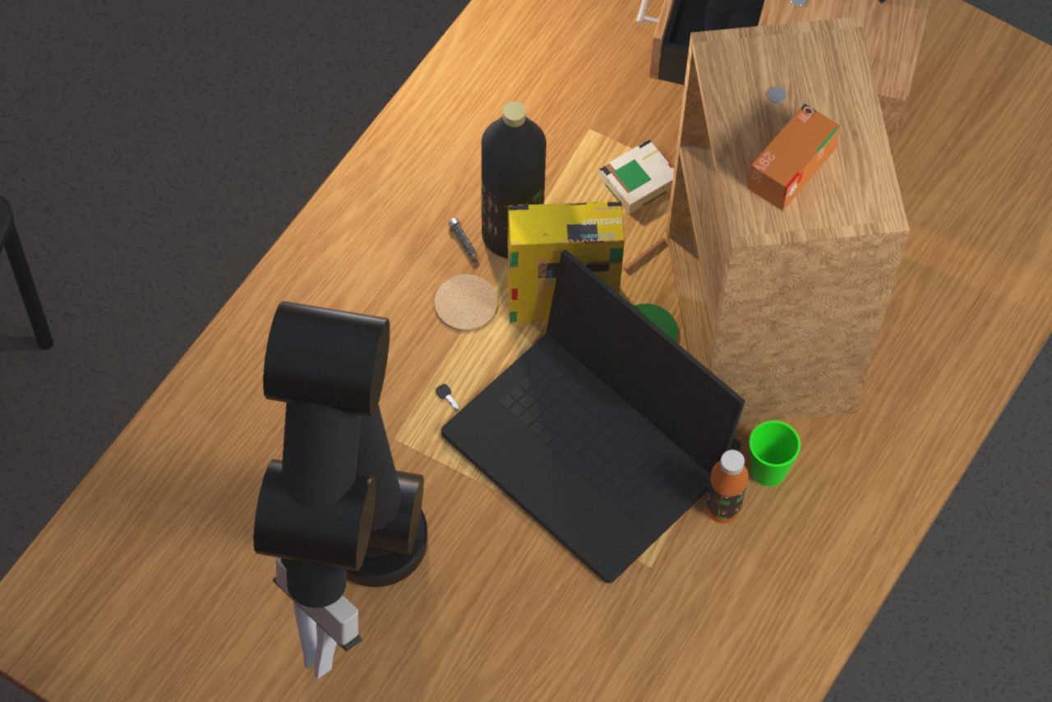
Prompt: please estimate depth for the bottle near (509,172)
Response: 10.7 ft

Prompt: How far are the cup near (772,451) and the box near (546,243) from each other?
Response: 1.4 ft

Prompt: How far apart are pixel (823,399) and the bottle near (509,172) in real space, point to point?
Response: 1.7 ft

